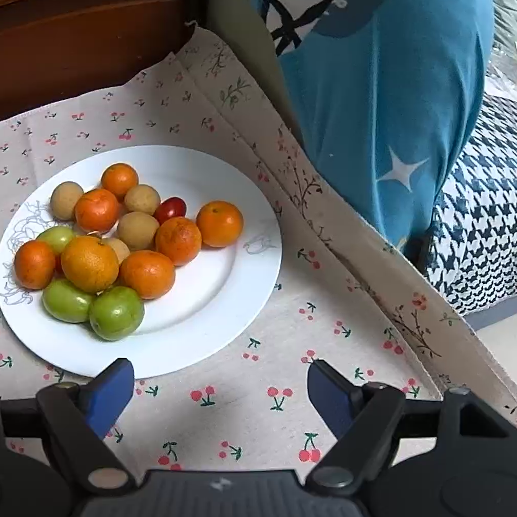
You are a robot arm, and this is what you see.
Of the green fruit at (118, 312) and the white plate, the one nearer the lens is the green fruit.
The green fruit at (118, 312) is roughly 3.2 centimeters across.
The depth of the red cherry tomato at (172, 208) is 26.5 centimeters.
